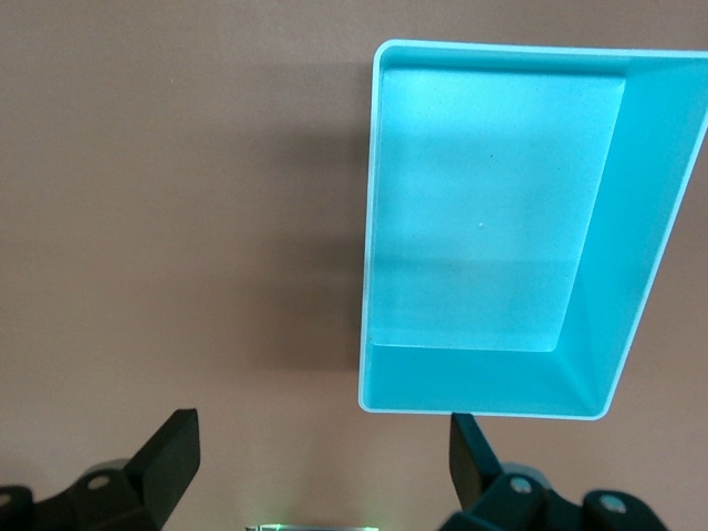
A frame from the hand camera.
Of the two, pixel column 519, row 61 and pixel column 562, row 162, the one nearest the camera is pixel column 519, row 61.
The z-distance from the camera to pixel column 668, row 289 is 0.464 m.
From where the picture was taken, pixel column 117, row 187 is about 0.427 m away.
The real-world distance between pixel column 668, row 289 and pixel column 142, row 450 is approximately 0.530 m.
Measured point to point, pixel column 91, row 166 and pixel column 519, row 61 are 0.404 m apart.
The depth of pixel column 678, row 394 is 0.520 m.
The photo places pixel column 91, row 166 at a depth of 0.418 m.
Pixel column 142, row 450 has a depth from the camera of 0.121 m.
